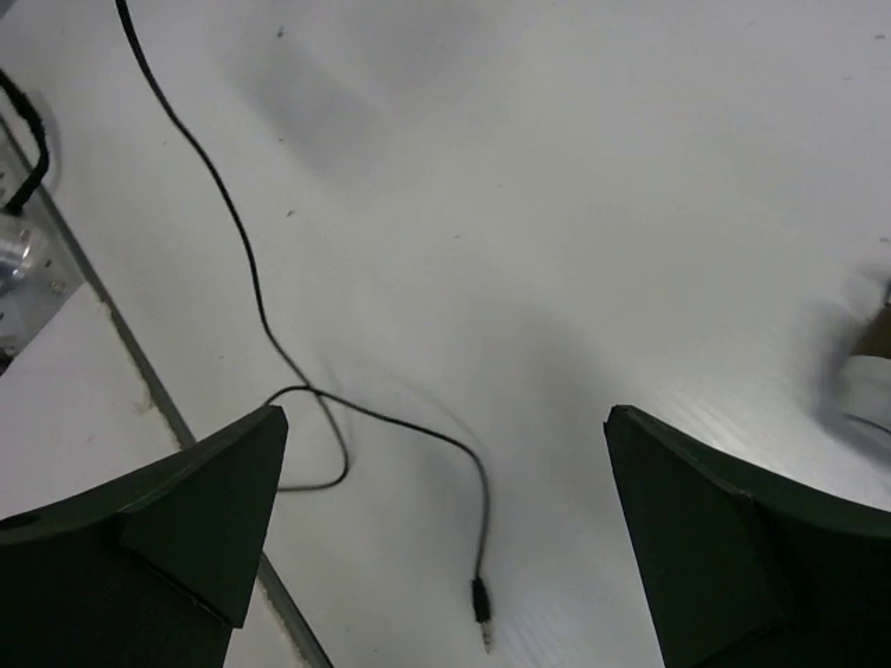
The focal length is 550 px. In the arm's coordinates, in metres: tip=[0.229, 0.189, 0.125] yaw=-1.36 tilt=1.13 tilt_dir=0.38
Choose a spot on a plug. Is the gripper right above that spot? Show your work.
Plug: at (481, 611)
Where the gripper would land: (547, 446)
Gap right in the picture: about -0.038 m
Gap up in the picture: about -0.080 m
Picture right, in the arm's axes = (cos(yaw), sin(yaw)) = (cos(-1.36), sin(-1.36)) = (0.209, -0.978)
Picture up, in the arm's axes = (-sin(yaw), cos(yaw)) = (0.978, 0.209)
Move = gap right * picture right + gap up * picture up = -0.038 * (0.209, -0.978) + (-0.080) * (0.978, 0.209) = (-0.086, 0.020) m
Goal = tip + move = (0.229, 0.189) + (-0.086, 0.020) = (0.143, 0.209) m
Distance to move = sqrt((-0.086)^2 + 0.020^2) = 0.088 m
Lined up (within 0.02 m)? 0.088 >= 0.02, so no
